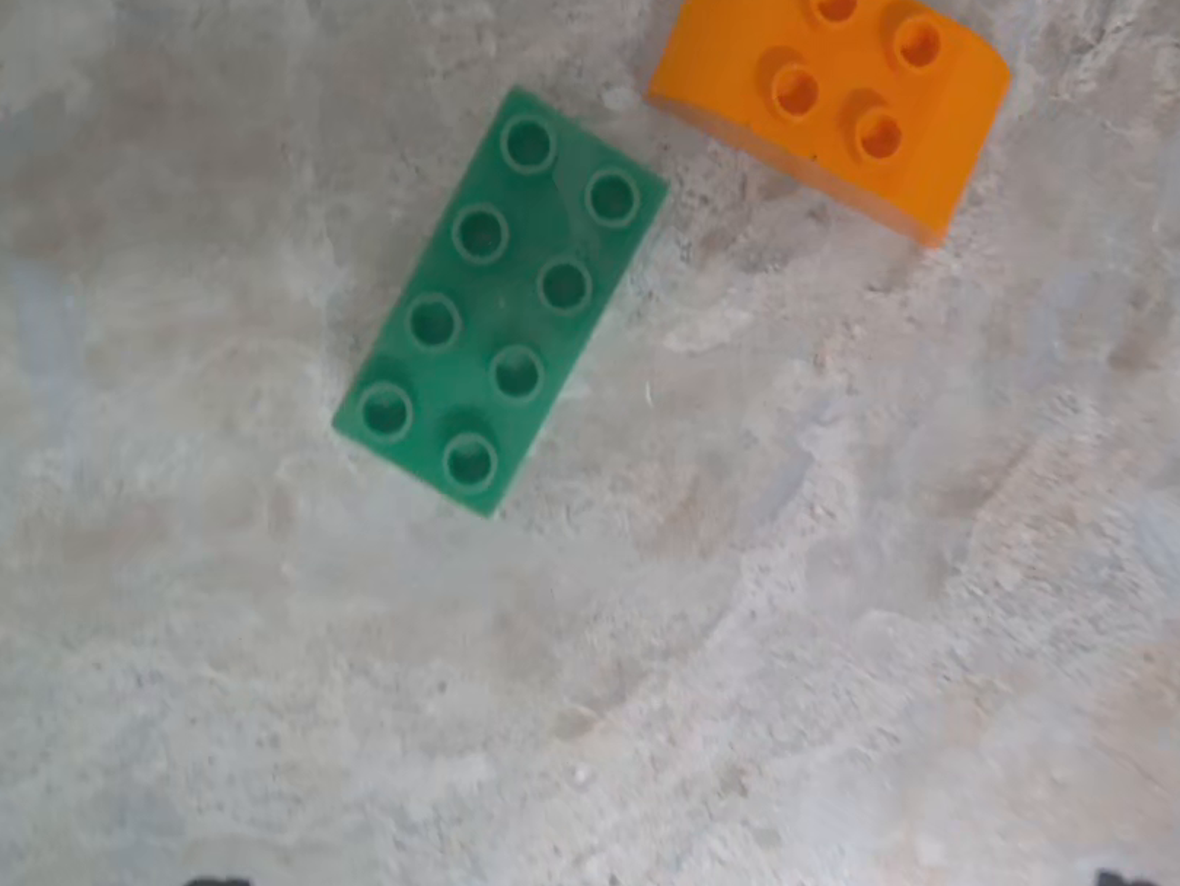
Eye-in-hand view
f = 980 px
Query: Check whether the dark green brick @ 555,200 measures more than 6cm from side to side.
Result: No
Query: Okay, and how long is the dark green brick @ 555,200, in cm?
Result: 6.1cm or so.
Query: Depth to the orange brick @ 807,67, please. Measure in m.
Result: 0.166m.
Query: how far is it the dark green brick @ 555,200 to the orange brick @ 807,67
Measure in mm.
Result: About 48mm, straight-line.
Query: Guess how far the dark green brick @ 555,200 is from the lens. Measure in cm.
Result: It's about 16.6cm away.
